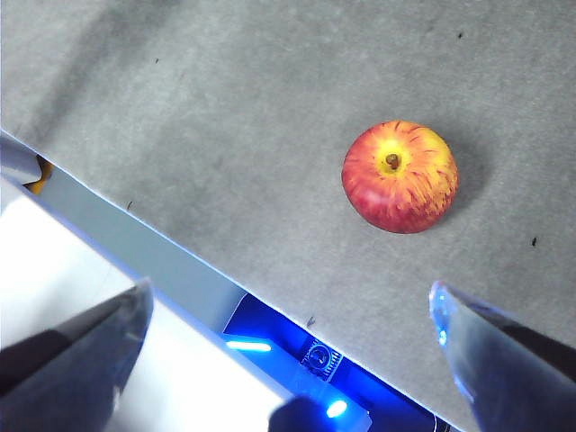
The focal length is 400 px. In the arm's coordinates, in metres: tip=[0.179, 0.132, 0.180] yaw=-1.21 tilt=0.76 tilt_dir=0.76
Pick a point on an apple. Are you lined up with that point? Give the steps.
Apple: at (400, 176)
Spot straight below the gripper: (378, 322)
Offset right in the picture ≈ 0.030 m
Offset up in the picture ≈ 0.082 m
Picture right, in the arm's axes = (cos(yaw), sin(yaw)) = (cos(-1.21), sin(-1.21)) = (0.353, -0.936)
Picture up, in the arm's axes = (-sin(yaw), cos(yaw)) = (0.936, 0.353)
Move = offset right × picture right + offset up × picture up = 0.030 × (0.353, -0.936) + 0.082 × (0.936, 0.353) = (0.087, 0.001) m
New position = tip + move = (0.179, 0.132) + (0.087, 0.001) = (0.266, 0.133) m
Length of the move = √(0.087² + 0.001²) = 0.087 m
Lined up (within 0.02 m)? 0.087 ≥ 0.02, so no
